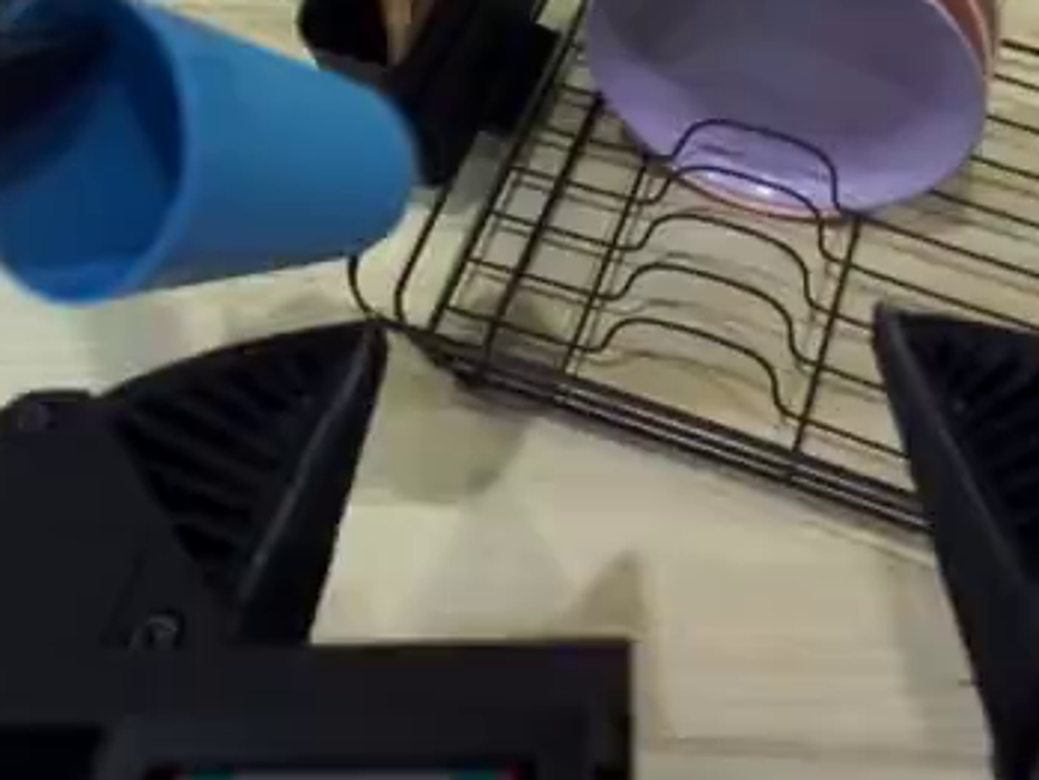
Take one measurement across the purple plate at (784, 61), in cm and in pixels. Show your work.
Actual span ≈ 17.2 cm
Opposite edges: (590, 68), (977, 68)
Span in the image = 977 - 590 = 387 px
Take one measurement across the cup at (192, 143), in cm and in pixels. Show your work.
Actual span ≈ 6.3 cm
Opposite edges: (137, 291), (232, 40)
Span in the image = √((232 - 137)² + (291 - 40)²) = 268 px
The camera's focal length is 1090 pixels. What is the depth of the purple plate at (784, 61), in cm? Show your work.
Depth = focal length · actual span / span in the image = 1090 · 17.2 / 387 = 48.4 cm
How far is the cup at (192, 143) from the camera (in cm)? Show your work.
Depth = focal length · actual span / span in the image = 1090 · 6.3 / 268 = 25.6 cm
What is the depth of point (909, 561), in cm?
47.0
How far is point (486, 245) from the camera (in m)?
0.542
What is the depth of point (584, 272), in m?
0.534
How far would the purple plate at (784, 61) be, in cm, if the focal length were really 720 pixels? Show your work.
Depth = focal length · actual span / span in the image = 720 · 17.2 / 387 = 32.0 cm
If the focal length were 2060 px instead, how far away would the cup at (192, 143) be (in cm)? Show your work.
Depth = focal length · actual span / span in the image = 2060 · 6.3 / 268 = 48.4 cm
